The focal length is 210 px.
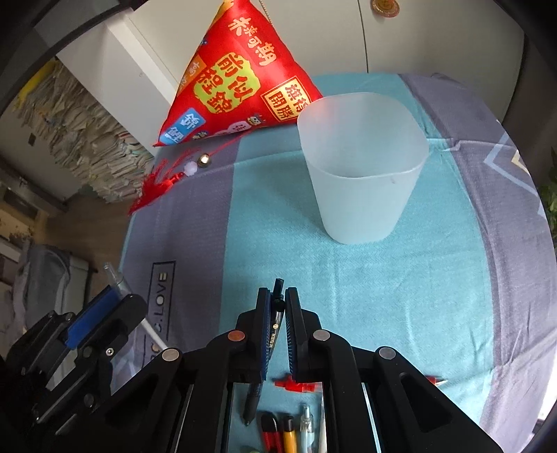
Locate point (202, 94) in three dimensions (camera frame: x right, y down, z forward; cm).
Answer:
(-7.5, -14.6, 17.4)

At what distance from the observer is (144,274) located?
225 millimetres

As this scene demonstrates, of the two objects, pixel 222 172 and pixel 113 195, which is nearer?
pixel 222 172

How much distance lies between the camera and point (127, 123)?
522 mm

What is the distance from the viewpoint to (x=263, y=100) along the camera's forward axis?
189 millimetres

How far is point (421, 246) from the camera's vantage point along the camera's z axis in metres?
0.151

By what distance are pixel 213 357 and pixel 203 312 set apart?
0.135m

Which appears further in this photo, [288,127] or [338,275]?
[288,127]

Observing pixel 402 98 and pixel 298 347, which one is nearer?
pixel 298 347

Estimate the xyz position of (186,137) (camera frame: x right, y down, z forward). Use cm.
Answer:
(-10.6, -11.8, 21.7)

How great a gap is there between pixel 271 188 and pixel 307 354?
0.563 feet

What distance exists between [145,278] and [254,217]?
154 mm

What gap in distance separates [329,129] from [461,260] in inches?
6.07

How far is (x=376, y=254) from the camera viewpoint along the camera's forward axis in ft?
0.531

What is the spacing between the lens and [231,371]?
67 millimetres

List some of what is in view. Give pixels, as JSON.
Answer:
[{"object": "frosted plastic cup", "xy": [362, 167]}, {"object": "dark blue pen", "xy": [275, 324]}]

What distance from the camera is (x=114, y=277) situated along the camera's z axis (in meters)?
0.106

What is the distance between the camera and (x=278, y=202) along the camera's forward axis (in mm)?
207
